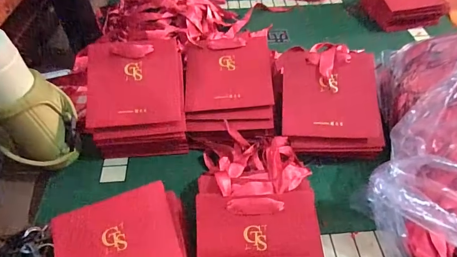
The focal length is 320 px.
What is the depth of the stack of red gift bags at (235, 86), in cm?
54.4
